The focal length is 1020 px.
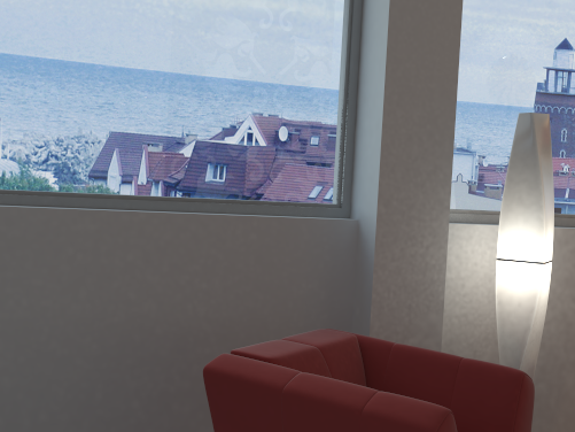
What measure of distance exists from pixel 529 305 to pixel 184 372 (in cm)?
171

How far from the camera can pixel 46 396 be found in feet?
15.4

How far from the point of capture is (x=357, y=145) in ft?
17.2

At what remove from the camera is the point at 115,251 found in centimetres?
476

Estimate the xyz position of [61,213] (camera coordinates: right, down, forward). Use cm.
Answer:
(-105, -1, 465)

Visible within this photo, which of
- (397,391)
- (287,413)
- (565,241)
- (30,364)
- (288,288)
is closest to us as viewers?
(287,413)

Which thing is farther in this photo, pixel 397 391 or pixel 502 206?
pixel 502 206

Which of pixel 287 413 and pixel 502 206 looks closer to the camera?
pixel 287 413

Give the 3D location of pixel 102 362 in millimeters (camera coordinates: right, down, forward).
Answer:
(-873, 692, 4774)

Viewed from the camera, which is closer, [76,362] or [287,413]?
[287,413]

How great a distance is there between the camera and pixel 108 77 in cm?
482

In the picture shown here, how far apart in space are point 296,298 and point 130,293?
0.85m

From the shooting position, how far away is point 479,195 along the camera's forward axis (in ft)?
18.4

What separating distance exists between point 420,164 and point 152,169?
1324 mm

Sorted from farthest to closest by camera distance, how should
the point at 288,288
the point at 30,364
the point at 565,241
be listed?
the point at 565,241 > the point at 288,288 > the point at 30,364

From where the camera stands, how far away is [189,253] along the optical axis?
16.1 feet

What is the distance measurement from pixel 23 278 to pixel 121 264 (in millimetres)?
460

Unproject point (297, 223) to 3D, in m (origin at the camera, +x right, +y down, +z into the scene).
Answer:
(0.05, 0.04, 5.09)

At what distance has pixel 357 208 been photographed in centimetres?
522

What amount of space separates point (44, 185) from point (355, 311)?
1.68 meters

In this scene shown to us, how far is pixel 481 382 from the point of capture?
424 centimetres

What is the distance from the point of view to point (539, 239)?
198 inches

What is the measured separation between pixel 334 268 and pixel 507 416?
1.32m
